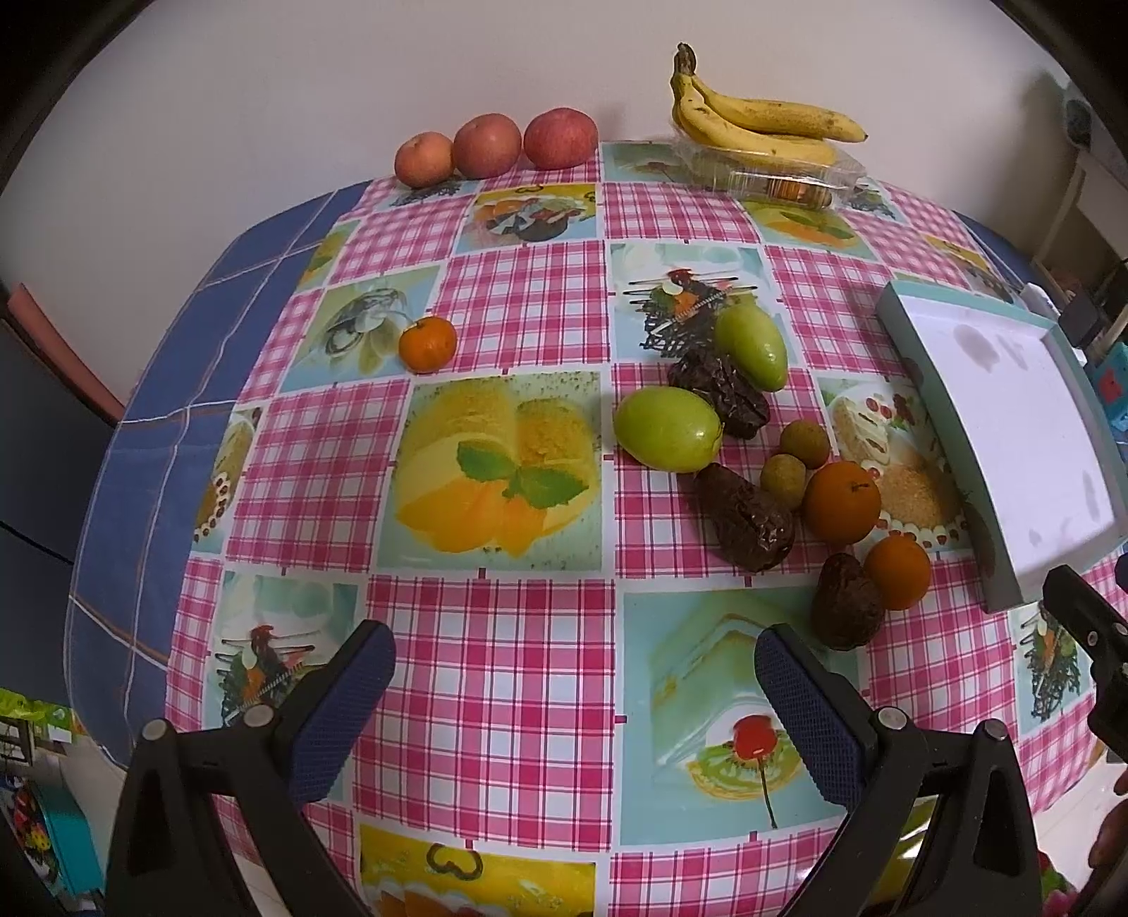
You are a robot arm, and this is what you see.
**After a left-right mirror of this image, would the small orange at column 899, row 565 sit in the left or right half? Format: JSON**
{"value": "left"}

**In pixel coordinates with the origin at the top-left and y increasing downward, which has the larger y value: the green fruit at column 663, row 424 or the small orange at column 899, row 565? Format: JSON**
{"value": "the small orange"}

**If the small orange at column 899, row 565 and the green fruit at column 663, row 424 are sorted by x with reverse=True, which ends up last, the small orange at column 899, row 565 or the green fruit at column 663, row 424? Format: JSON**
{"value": "the green fruit"}

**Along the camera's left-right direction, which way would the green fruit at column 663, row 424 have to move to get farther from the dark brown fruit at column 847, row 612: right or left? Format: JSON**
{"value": "left"}

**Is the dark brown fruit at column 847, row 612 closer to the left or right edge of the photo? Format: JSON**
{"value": "right"}

